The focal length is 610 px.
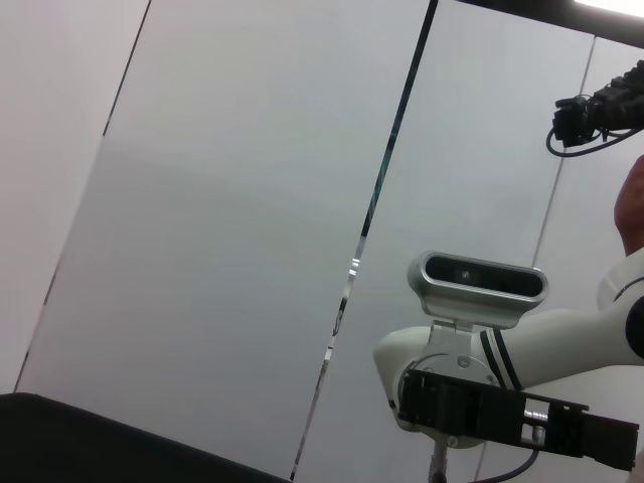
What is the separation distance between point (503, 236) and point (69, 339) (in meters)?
0.81

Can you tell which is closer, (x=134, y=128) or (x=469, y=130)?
(x=134, y=128)

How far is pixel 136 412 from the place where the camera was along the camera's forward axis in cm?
84.5

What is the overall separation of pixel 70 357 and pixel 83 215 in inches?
7.81

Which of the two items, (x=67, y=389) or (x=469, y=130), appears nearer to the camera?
(x=67, y=389)

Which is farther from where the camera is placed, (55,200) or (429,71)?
(429,71)

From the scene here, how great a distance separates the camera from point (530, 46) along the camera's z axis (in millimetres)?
1311

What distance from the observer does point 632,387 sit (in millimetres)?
1030

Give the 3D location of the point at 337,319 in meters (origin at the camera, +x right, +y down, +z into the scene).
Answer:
(0.031, 0.106, 0.860)

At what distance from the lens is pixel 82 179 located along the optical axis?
87.3 cm

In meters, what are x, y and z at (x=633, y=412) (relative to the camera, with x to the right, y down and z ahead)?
(0.527, 0.278, 1.026)

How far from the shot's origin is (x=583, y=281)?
48.77 inches

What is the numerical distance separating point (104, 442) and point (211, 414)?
0.15 meters

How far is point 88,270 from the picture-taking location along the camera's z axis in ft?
2.84

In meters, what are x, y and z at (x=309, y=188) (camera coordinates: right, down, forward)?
(-0.008, -0.080, 0.876)

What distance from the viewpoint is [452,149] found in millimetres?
1204

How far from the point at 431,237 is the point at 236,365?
484 mm

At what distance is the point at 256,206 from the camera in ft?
2.86

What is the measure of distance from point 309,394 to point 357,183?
1.001 ft

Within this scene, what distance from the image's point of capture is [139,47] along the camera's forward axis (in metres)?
0.90

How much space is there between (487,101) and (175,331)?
0.79 m
